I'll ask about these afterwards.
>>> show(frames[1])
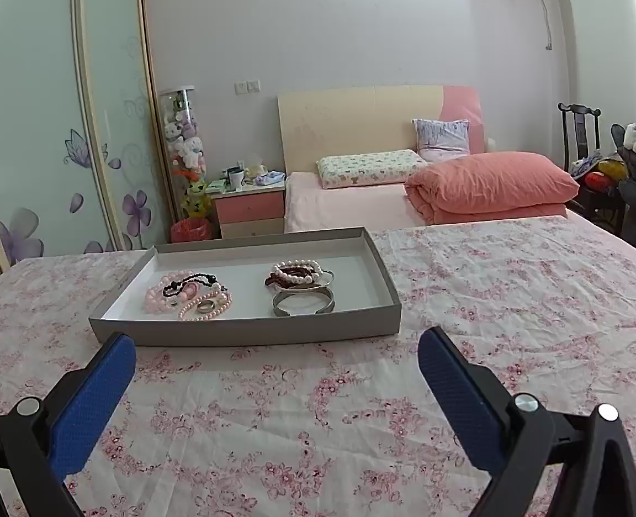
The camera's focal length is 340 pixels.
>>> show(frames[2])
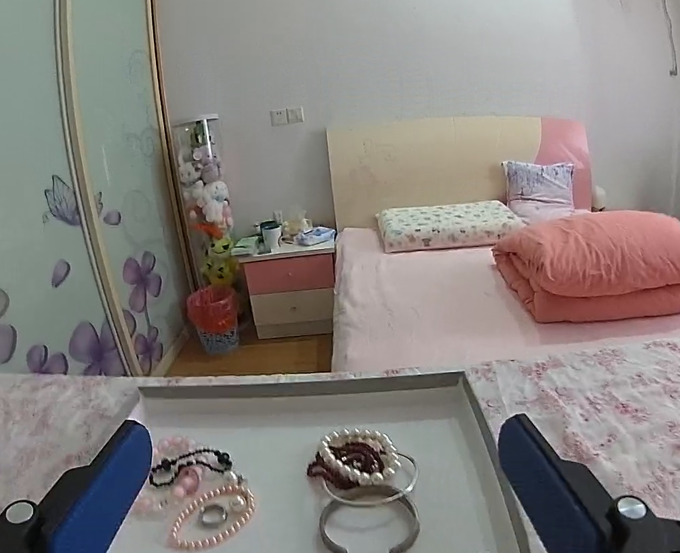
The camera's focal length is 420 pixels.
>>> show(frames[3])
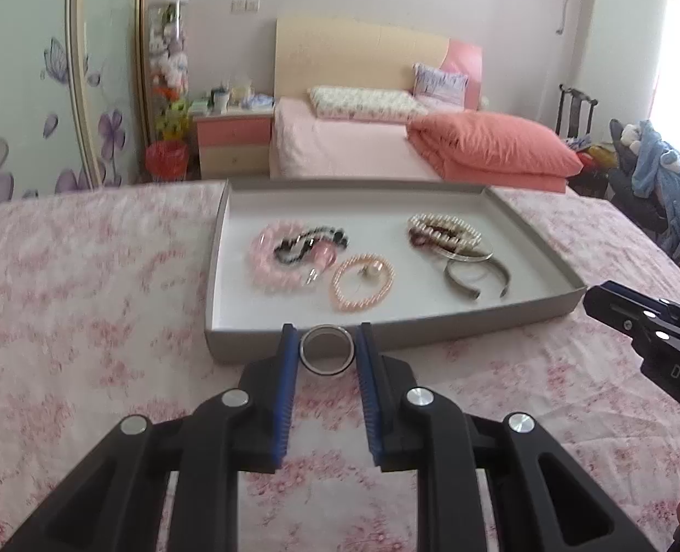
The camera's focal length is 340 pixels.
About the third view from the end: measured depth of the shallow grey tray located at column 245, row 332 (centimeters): 30.7
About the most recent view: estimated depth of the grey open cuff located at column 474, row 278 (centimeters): 30.0
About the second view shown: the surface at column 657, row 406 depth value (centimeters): 30.4
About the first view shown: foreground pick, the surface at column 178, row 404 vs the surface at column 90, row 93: surface at column 178, row 404
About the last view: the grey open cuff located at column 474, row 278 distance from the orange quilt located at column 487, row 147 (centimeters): 102.3
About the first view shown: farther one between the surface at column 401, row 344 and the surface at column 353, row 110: surface at column 353, row 110
